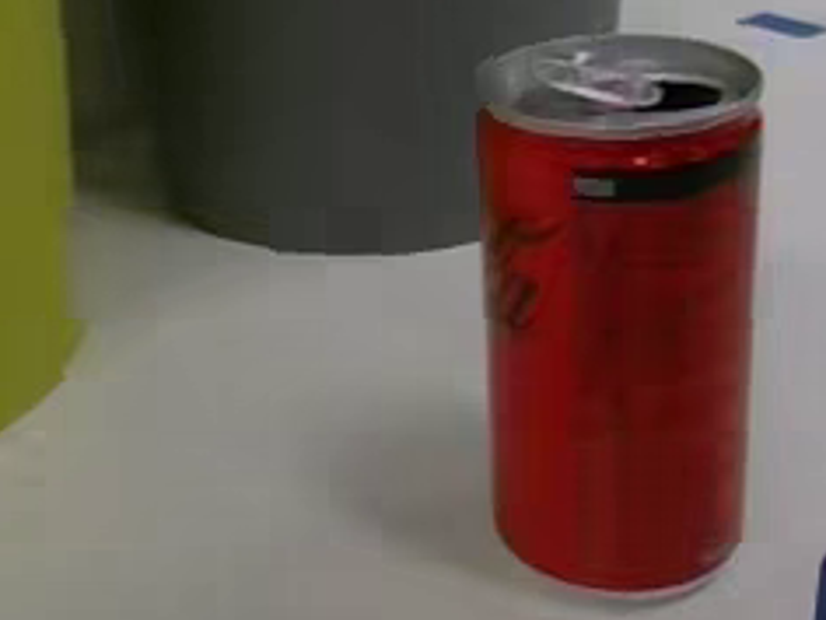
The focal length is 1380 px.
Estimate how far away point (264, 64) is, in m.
0.41
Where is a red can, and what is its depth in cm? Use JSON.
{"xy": [621, 218], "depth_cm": 24.1}
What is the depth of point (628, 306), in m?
0.25
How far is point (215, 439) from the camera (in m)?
0.34
